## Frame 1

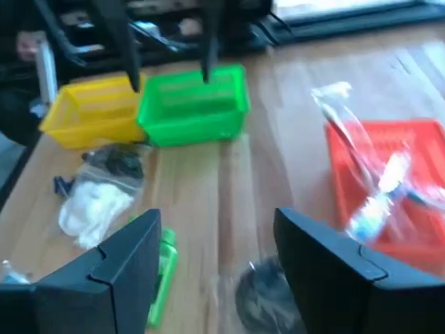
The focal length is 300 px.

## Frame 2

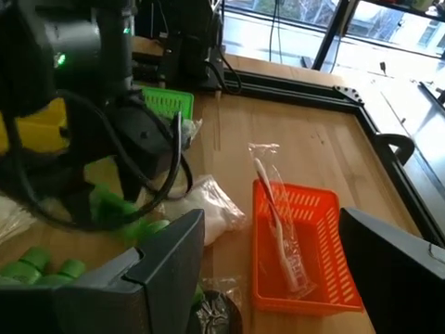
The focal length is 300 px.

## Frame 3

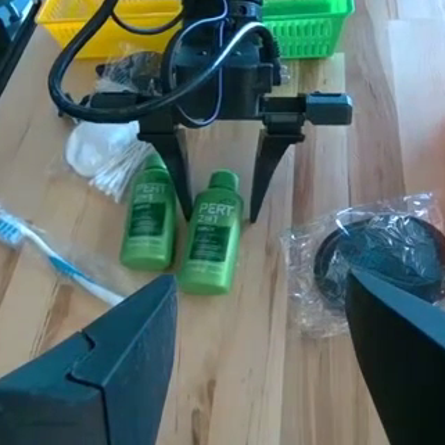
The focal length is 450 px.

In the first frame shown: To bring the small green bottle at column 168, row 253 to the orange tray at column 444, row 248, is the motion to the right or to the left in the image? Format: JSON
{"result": "right"}
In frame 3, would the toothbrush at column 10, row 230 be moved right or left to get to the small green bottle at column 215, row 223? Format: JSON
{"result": "right"}
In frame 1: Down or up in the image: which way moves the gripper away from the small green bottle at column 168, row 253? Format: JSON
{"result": "up"}
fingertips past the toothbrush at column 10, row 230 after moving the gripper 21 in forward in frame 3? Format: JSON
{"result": true}
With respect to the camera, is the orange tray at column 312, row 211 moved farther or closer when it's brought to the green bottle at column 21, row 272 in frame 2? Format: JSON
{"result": "closer"}
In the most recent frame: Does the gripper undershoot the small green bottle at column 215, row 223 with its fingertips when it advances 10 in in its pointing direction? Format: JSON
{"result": false}
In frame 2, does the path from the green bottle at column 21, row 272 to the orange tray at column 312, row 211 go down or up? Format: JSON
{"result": "up"}
